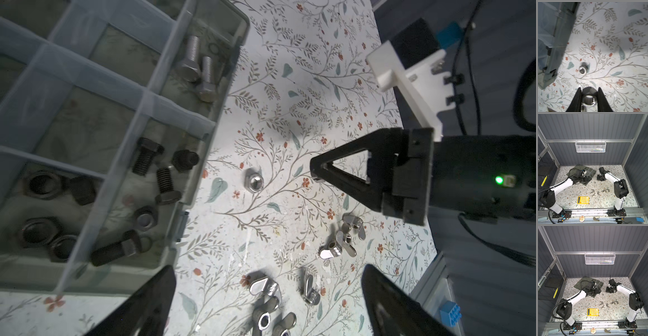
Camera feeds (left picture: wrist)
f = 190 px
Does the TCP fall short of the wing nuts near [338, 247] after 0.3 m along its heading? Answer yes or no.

No.

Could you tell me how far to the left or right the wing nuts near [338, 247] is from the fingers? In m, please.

Right by 0.119 m.

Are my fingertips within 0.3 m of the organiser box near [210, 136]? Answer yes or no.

Yes.

